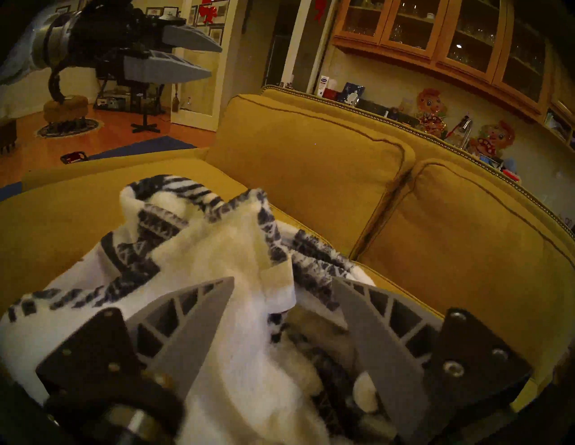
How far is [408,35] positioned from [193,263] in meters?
2.078

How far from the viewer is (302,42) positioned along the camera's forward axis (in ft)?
5.467

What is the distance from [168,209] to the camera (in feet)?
0.565

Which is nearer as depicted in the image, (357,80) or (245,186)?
(245,186)

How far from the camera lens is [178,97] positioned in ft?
10.245

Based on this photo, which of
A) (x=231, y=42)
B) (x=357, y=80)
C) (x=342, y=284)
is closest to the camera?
(x=342, y=284)

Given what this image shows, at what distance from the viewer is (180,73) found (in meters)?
0.191

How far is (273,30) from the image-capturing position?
298.4 centimetres

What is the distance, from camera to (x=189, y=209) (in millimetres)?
176

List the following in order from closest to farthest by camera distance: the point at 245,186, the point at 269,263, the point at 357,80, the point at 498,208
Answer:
the point at 269,263 < the point at 498,208 < the point at 245,186 < the point at 357,80

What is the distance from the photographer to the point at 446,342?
0.188 feet

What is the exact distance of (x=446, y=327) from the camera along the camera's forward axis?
63 mm

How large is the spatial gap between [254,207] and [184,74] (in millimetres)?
165

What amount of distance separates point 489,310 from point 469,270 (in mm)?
91

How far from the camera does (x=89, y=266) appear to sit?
0.155 meters

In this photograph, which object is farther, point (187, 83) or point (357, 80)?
point (187, 83)

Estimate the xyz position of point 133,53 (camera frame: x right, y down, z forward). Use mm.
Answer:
(-133, -149, 159)

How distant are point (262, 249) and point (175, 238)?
0.064m

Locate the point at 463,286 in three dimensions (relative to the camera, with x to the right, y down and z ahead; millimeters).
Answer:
(356, 132, 382)

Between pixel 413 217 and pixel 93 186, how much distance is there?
0.719 meters

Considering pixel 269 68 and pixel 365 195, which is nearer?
pixel 365 195

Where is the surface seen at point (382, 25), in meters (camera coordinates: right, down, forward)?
(0.747, -1.474, 1.367)

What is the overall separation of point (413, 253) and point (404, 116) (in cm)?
176.6
